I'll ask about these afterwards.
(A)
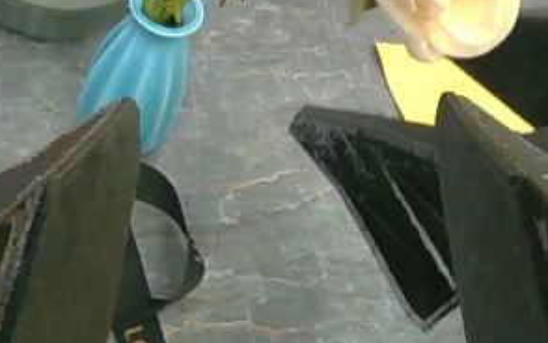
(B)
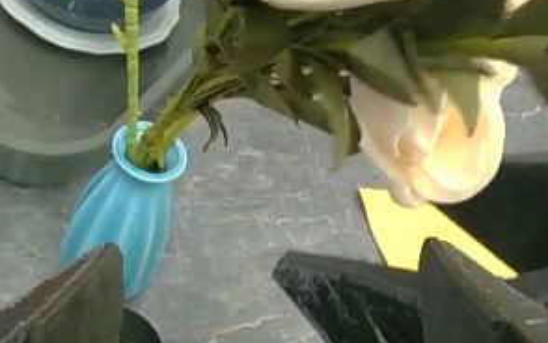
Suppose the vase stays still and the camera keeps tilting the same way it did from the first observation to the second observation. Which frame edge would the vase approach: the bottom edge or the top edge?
the bottom edge

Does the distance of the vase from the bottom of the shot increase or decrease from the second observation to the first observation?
increase

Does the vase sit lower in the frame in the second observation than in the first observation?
yes

